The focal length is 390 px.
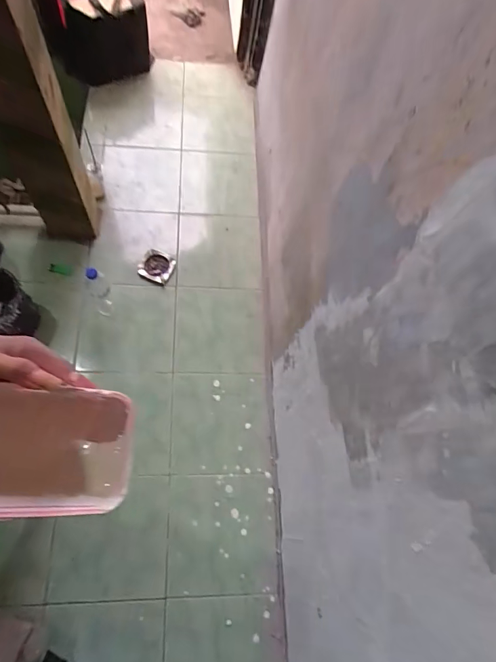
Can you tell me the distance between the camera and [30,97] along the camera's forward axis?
827 mm

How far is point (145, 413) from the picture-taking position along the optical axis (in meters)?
1.170

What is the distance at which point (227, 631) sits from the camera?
1.009m

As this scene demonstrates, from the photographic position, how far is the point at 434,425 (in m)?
0.463

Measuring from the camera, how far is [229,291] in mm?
1317

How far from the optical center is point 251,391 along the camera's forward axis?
1217 millimetres

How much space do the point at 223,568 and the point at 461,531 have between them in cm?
82.7

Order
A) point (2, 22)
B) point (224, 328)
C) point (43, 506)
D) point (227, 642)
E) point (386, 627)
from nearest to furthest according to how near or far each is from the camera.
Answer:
1. point (43, 506)
2. point (386, 627)
3. point (2, 22)
4. point (227, 642)
5. point (224, 328)

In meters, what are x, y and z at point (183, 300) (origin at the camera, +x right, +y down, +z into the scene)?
(-0.221, -0.103, 1.310)

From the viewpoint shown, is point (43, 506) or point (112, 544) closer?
point (43, 506)

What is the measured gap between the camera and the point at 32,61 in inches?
29.95

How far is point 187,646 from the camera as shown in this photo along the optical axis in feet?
3.281

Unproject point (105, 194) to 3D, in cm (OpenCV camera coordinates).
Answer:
(-49.3, -47.0, 132.1)

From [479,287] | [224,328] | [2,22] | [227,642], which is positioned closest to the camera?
[479,287]

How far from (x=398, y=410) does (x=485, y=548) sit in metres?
0.187

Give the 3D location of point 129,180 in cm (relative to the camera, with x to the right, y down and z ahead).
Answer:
(-43.3, -54.5, 139.4)

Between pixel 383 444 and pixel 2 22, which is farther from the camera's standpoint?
pixel 2 22

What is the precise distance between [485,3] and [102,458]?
594mm

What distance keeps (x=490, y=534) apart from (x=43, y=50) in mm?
1069

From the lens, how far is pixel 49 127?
35.09 inches

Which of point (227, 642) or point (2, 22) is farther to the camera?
point (227, 642)

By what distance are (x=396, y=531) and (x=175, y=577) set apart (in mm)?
753

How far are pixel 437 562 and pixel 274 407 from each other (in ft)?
2.531
